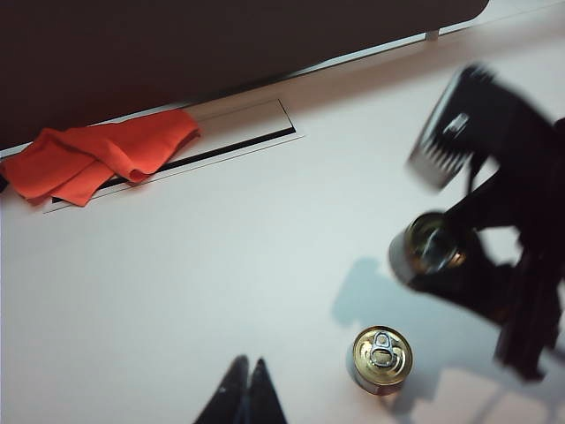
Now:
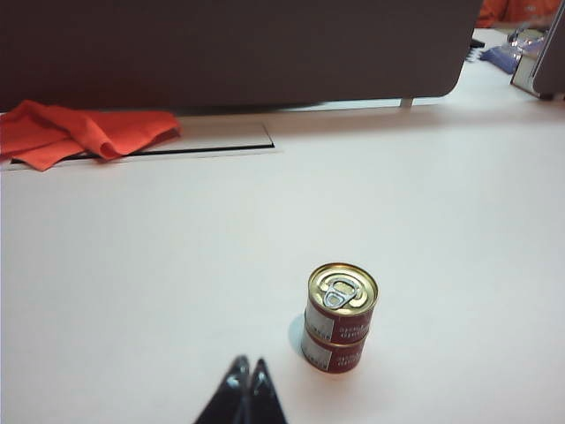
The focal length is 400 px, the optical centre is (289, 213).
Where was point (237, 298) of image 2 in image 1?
[288, 331]
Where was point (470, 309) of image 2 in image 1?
hidden
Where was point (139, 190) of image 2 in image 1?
[175, 215]
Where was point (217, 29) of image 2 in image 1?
[213, 13]
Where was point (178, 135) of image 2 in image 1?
[199, 135]
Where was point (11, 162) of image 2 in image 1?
[52, 200]
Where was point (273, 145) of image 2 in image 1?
[293, 128]
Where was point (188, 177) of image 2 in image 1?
[218, 189]
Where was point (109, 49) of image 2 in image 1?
[108, 62]
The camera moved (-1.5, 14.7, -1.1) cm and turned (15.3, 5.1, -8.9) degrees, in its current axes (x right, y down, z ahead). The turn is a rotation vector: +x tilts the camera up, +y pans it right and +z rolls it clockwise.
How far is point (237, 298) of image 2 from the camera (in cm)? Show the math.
Match in image 1: (288, 331)
Lens distortion: small
Without the rotation = (288, 331) rotated by (-15.3, -5.1, 8.9) degrees = (220, 456)
Parallax in y = 456 - 298 = 158 px
Pixels from centre = 456 - 213 = 243 px
Depth = (focal length * move down - pixels from centre * move ahead) / parallax = (400 * 14.7 - 243 * (-1.1)) / 158 = (5880 - (-267.3)) / 158 = 6147.3 / 158 = 38.9 cm
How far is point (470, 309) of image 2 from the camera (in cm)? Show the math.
Match in image 1: hidden, so can't triangulate
Depth: about 39.7 cm
